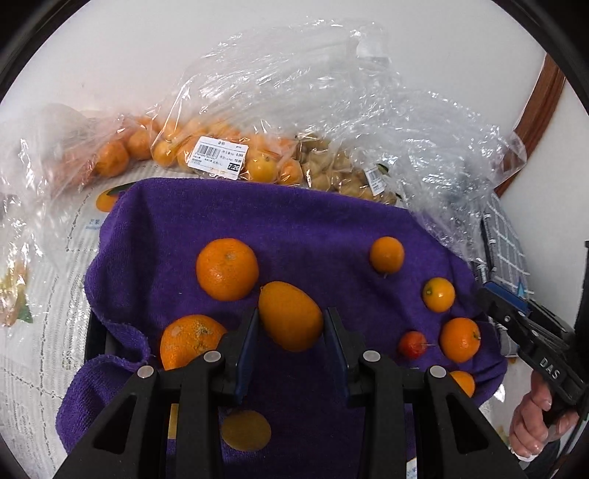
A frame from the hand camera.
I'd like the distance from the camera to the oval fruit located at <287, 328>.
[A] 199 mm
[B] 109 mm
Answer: [B]
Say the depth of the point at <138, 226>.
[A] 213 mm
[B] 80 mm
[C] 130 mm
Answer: [C]
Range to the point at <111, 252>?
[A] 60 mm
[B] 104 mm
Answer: [B]
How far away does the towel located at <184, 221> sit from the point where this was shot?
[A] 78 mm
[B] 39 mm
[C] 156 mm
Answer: [C]
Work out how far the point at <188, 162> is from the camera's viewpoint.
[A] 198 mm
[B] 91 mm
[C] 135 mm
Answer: [A]
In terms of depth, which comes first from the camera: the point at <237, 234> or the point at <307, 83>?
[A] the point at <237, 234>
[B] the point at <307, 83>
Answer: [A]
